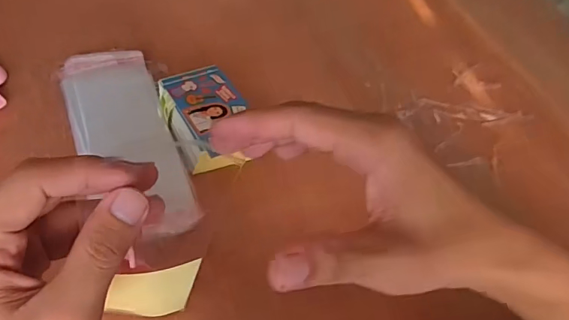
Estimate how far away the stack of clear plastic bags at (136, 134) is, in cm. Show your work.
Edge pixels: (92, 53), (160, 236)
Real span ~ 17.8 cm
Span in the image = sqrt((160 - 92)**2 + (236 - 53)**2) = 195 px
Focal length ~ 450 px
Depth = focal length * real span / span in the image = 450 * 17.8 / 195 = 41.1 cm
